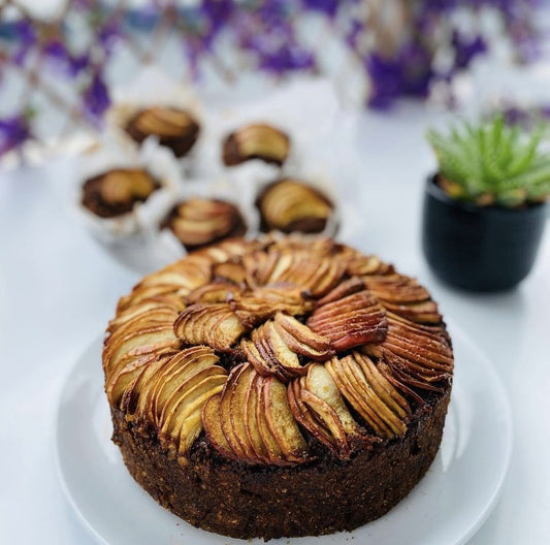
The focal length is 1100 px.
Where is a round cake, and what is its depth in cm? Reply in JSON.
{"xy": [279, 387], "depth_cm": 61.5}
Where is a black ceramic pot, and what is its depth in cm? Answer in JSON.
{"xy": [479, 241], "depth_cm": 81.0}
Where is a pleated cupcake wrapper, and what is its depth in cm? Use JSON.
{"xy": [150, 97], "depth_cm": 100.1}
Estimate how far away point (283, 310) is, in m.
0.66
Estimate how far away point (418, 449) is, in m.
0.63
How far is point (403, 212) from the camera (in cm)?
95.8
